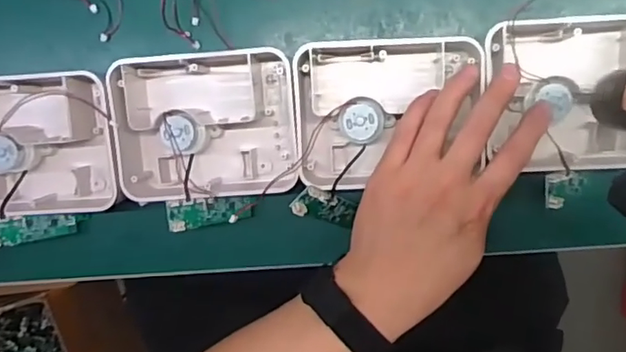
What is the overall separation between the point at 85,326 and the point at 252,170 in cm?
66.7

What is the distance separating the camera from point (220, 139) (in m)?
0.42

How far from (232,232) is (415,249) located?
167 millimetres

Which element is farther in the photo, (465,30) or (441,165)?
(465,30)

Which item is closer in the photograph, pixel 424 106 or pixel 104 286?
pixel 424 106

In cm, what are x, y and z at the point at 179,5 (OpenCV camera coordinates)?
(-9.6, -12.3, 40.3)

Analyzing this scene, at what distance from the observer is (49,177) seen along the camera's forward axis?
1.451ft

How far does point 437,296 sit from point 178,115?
0.21 m

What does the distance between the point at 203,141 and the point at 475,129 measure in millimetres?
193

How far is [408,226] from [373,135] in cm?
7.5

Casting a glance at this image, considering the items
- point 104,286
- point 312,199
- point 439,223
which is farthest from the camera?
point 104,286

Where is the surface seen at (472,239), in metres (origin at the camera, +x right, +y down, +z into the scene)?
(0.099, 0.039, 0.331)

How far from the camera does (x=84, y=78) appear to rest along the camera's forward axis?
0.39 meters

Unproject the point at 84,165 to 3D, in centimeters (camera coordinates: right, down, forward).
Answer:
(-17.5, -0.8, 43.2)

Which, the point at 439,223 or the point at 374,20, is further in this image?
the point at 374,20

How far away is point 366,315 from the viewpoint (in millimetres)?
338

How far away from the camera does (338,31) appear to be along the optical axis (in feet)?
1.33

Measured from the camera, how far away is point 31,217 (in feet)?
1.40

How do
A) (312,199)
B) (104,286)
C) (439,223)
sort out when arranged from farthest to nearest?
(104,286) → (312,199) → (439,223)

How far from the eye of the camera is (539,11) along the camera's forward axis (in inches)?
15.45

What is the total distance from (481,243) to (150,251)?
0.26 metres

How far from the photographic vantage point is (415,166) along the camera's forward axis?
33.8 cm

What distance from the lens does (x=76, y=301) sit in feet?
3.02
